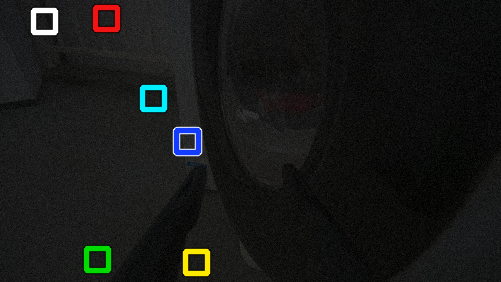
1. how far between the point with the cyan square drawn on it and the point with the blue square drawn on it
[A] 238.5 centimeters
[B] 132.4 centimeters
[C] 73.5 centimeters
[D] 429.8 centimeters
[C] 73.5 centimeters
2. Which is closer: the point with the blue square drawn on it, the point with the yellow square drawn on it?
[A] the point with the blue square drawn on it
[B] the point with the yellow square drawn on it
[B] the point with the yellow square drawn on it
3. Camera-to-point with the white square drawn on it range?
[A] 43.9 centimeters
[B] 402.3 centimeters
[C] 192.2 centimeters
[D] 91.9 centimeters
[D] 91.9 centimeters
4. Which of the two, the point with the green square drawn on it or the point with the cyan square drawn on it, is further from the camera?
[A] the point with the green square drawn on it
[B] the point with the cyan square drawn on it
[B] the point with the cyan square drawn on it
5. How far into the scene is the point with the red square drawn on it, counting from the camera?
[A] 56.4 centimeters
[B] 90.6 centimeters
[B] 90.6 centimeters
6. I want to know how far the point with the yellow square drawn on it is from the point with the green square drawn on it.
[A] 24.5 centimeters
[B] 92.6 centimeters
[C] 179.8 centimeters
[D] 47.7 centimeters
[A] 24.5 centimeters
